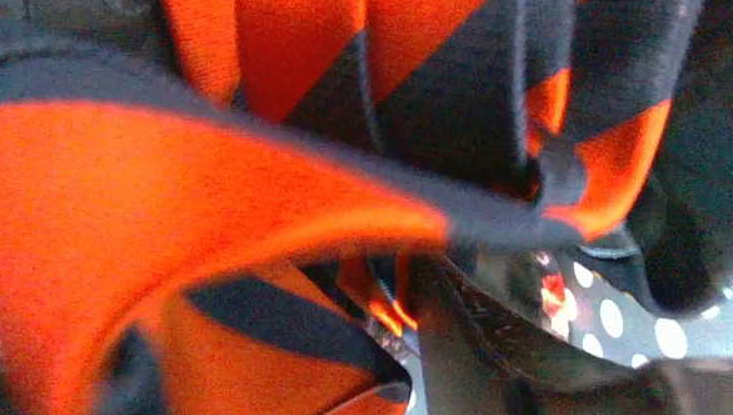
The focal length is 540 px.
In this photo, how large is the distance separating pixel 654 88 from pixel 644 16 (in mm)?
11

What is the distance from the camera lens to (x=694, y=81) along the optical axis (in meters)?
0.084

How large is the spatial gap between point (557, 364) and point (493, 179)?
29mm

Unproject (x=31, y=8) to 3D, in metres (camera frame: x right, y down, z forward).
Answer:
(-0.044, -0.026, 0.070)

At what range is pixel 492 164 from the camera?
0.084 m

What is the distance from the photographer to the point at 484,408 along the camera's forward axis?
0.232 ft

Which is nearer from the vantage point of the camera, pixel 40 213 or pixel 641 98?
pixel 40 213

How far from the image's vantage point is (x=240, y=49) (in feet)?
0.280

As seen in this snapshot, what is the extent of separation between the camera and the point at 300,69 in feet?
0.277

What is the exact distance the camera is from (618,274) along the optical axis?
0.104 metres

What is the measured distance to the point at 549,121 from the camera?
3.41 inches

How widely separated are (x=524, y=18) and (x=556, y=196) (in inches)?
1.06

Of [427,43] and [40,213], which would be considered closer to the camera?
[40,213]

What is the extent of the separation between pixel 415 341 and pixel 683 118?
0.080 metres

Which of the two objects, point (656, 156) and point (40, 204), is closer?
point (40, 204)

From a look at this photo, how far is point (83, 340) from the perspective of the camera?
2.17 inches

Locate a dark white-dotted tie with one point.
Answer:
(608, 319)

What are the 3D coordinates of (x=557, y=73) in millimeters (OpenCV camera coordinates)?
(29, -21, 83)
